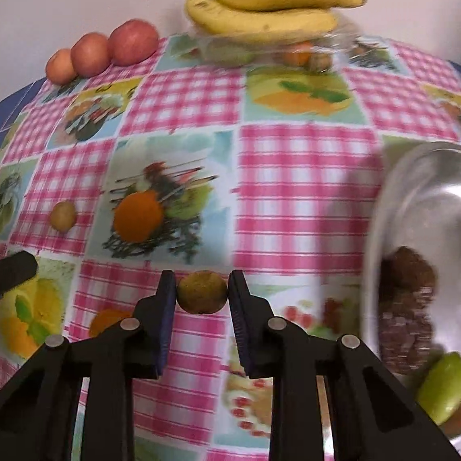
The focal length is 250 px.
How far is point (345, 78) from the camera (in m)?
0.208
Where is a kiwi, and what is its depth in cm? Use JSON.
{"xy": [201, 292], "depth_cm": 11.2}
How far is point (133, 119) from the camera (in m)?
0.242
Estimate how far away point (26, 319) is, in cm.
17.5
